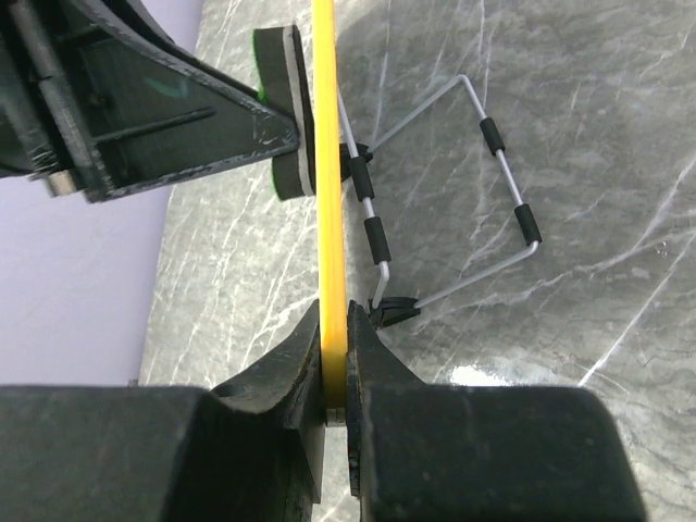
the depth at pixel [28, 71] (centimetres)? Depth: 16.4 cm.
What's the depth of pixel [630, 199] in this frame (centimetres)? Its depth is about 24.3 cm.
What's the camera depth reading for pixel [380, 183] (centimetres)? About 38.3 cm from the camera.
